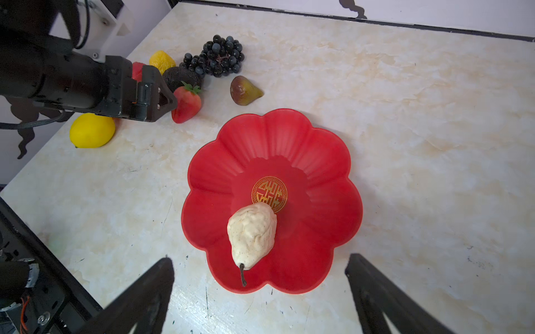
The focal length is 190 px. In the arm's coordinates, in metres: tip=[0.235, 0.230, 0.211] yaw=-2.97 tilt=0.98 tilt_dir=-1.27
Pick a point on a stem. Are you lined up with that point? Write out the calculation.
Stem: at (242, 266)
Going straight down, the gripper lands at: (286, 270)
Error right in the picture ≈ -0.046 m
Error up in the picture ≈ 0.003 m
Picture right, in the arm's axes = (cos(yaw), sin(yaw)) = (cos(-2.97), sin(-2.97)) = (-0.985, -0.171)
Picture up, in the arm's axes = (-sin(yaw), cos(yaw)) = (0.171, -0.985)
Move = error right · picture right + error up · picture up = -0.046 · (-0.985, -0.171) + 0.003 · (0.171, -0.985) = (0.046, 0.005) m
New position = tip + move = (0.235, 0.230) + (0.046, 0.005) = (0.281, 0.235) m
Distance to move = √(0.046² + 0.005²) = 0.046 m
Lined up (within 0.02 m)? 0.046 ≥ 0.02, so no
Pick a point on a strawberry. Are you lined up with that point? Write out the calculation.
Strawberry: at (186, 93)
Going straight down, the gripper lands at: (286, 270)
Error right in the picture ≈ -0.182 m
Error up in the picture ≈ 0.293 m
Picture right, in the arm's axes = (cos(yaw), sin(yaw)) = (cos(-2.97), sin(-2.97)) = (-0.985, -0.171)
Picture up, in the arm's axes = (-sin(yaw), cos(yaw)) = (0.171, -0.985)
Move = error right · picture right + error up · picture up = -0.182 · (-0.985, -0.171) + 0.293 · (0.171, -0.985) = (0.229, -0.257) m
New position = tip + move = (0.235, 0.230) + (0.229, -0.257) = (0.464, -0.027) m
Distance to move = √(0.229² + (-0.257)²) = 0.344 m
Lined up (within 0.02 m)? 0.344 ≥ 0.02, so no
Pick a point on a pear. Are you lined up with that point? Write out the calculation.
Pear: at (246, 92)
Going straight down, the gripper lands at: (286, 270)
Error right in the picture ≈ -0.060 m
Error up in the picture ≈ 0.285 m
Picture right, in the arm's axes = (cos(yaw), sin(yaw)) = (cos(-2.97), sin(-2.97)) = (-0.985, -0.171)
Picture up, in the arm's axes = (-sin(yaw), cos(yaw)) = (0.171, -0.985)
Move = error right · picture right + error up · picture up = -0.060 · (-0.985, -0.171) + 0.285 · (0.171, -0.985) = (0.108, -0.270) m
New position = tip + move = (0.235, 0.230) + (0.108, -0.270) = (0.343, -0.040) m
Distance to move = √(0.108² + (-0.270)²) = 0.291 m
Lined up (within 0.02 m)? 0.291 ≥ 0.02, so no
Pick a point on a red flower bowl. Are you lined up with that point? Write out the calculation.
Red flower bowl: at (274, 160)
Going straight down, the gripper lands at: (286, 270)
Error right in the picture ≈ -0.015 m
Error up in the picture ≈ 0.162 m
Picture right, in the arm's axes = (cos(yaw), sin(yaw)) = (cos(-2.97), sin(-2.97)) = (-0.985, -0.171)
Picture up, in the arm's axes = (-sin(yaw), cos(yaw)) = (0.171, -0.985)
Move = error right · picture right + error up · picture up = -0.015 · (-0.985, -0.171) + 0.162 · (0.171, -0.985) = (0.042, -0.157) m
New position = tip + move = (0.235, 0.230) + (0.042, -0.157) = (0.277, 0.073) m
Distance to move = √(0.042² + (-0.157)²) = 0.163 m
Lined up (within 0.02 m)? 0.163 ≥ 0.02, so no
